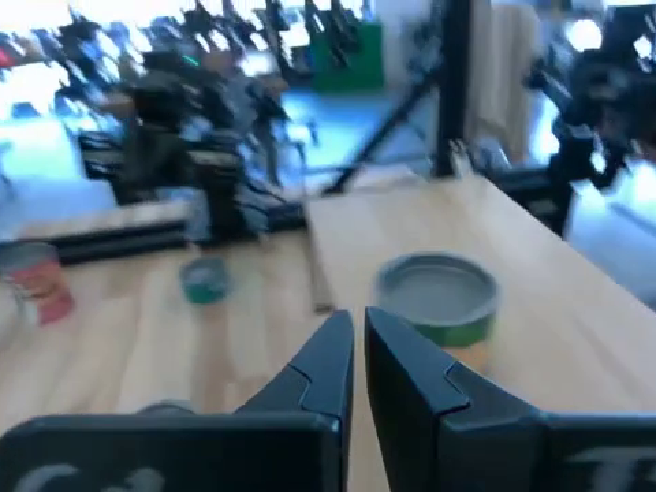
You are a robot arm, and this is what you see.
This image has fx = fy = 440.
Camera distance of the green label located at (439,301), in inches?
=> 8.9 inches
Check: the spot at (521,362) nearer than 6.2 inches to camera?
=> no
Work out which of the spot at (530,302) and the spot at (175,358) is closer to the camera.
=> the spot at (530,302)
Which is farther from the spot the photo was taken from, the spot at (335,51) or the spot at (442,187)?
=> the spot at (335,51)
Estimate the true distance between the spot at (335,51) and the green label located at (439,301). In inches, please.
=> 78.9 inches
